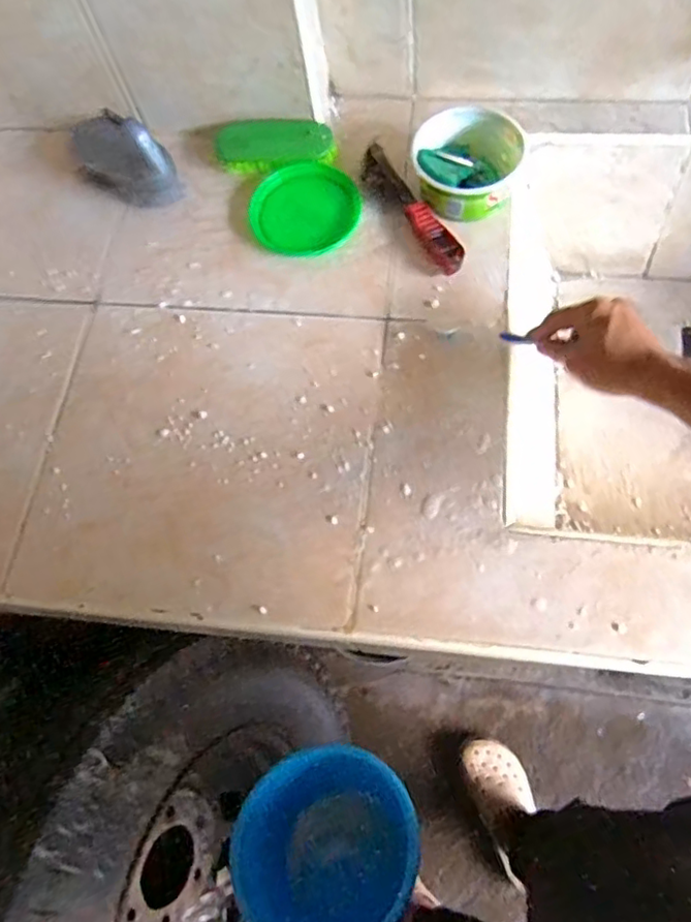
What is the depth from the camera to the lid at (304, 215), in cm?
65.2
